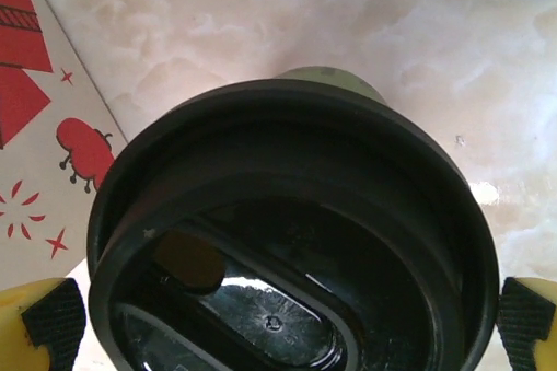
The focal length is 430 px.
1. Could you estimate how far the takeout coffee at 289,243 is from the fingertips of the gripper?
1.6 centimeters
